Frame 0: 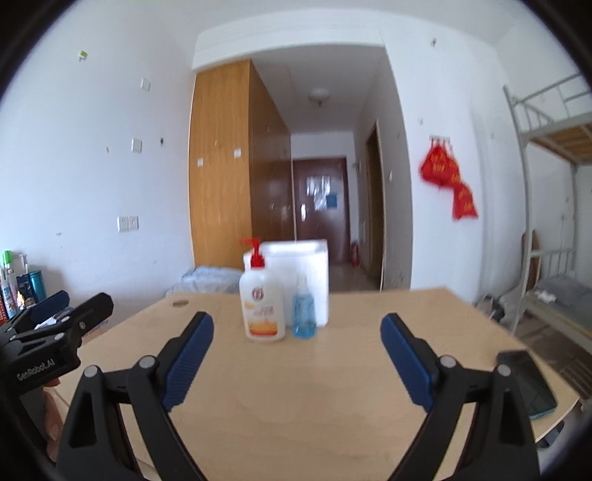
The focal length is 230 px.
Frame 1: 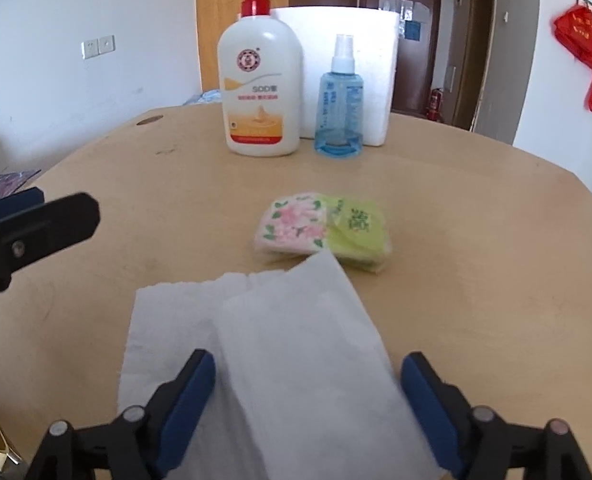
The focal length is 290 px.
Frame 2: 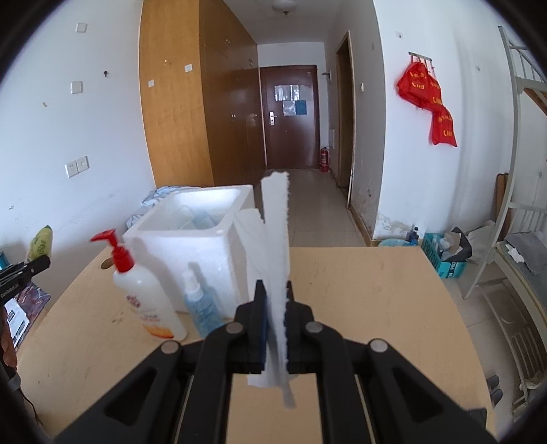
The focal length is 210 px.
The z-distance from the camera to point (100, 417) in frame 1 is 0.1 m.
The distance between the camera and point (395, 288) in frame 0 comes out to 2.0 m.
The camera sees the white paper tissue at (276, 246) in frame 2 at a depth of 0.1 m.
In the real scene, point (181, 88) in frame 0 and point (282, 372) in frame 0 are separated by 2.3 m, point to point.
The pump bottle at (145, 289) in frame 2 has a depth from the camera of 0.2 m.
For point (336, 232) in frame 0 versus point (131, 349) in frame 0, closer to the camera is point (131, 349) in frame 0.
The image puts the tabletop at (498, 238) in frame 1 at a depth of 0.2 m.
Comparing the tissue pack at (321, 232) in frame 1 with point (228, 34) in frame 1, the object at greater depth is point (228, 34) in frame 1.
